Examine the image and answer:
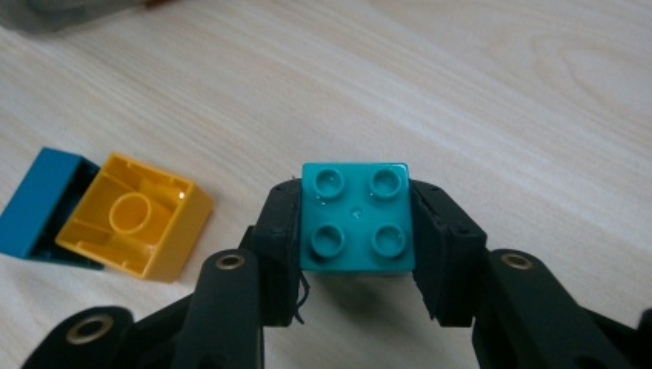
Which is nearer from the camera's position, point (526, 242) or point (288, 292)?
point (288, 292)

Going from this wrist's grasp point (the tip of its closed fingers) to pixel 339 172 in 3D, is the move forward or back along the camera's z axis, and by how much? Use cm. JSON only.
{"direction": "back", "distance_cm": 2.1}

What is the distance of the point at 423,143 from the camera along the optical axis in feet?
0.429

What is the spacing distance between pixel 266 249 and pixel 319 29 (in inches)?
4.67

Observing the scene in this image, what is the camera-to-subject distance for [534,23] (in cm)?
15.0

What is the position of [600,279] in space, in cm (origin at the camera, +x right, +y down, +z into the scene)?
(9.2, 3.2, 11.1)

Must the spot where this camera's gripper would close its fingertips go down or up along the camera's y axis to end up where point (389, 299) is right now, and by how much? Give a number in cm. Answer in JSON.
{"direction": "down", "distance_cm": 3.2}

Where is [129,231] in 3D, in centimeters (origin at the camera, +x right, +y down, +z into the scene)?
(-5.9, 1.4, 10.0)

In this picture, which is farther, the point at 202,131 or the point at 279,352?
the point at 202,131

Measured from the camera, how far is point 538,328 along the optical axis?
0.050 m

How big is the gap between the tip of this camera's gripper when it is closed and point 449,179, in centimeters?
4.1

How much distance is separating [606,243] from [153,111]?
180 mm

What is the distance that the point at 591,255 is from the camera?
114 millimetres

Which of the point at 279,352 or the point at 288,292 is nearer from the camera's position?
the point at 288,292

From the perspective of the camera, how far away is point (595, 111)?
0.133m

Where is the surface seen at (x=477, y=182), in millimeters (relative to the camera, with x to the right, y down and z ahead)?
(57, -1, 124)

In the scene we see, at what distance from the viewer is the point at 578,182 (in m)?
0.123

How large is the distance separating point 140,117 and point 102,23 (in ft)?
0.197

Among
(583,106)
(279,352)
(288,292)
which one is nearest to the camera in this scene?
(288,292)

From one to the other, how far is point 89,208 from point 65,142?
53 millimetres

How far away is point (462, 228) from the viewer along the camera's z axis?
0.071 m

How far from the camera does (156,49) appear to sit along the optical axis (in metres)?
0.152

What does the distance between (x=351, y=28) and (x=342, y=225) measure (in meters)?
0.104

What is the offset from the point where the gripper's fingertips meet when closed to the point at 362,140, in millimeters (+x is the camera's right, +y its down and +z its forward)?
(6, -24, 20)

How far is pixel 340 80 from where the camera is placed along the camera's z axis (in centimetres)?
14.3

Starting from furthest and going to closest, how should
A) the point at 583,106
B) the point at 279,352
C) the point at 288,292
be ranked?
the point at 583,106 → the point at 279,352 → the point at 288,292

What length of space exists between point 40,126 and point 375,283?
15.1 centimetres
